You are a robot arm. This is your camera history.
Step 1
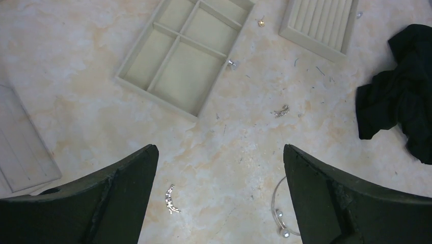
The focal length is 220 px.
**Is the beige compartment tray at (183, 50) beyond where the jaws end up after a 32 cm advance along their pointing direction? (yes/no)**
no

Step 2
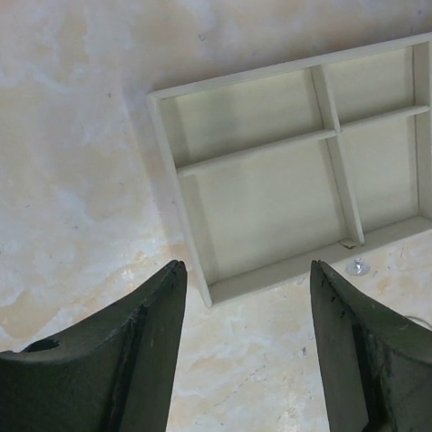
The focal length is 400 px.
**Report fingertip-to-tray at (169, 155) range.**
9.7 cm

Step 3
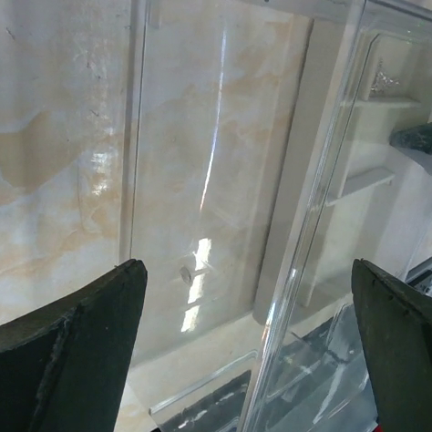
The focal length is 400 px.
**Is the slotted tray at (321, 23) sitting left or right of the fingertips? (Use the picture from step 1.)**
right

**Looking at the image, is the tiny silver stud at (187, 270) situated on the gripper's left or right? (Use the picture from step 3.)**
left

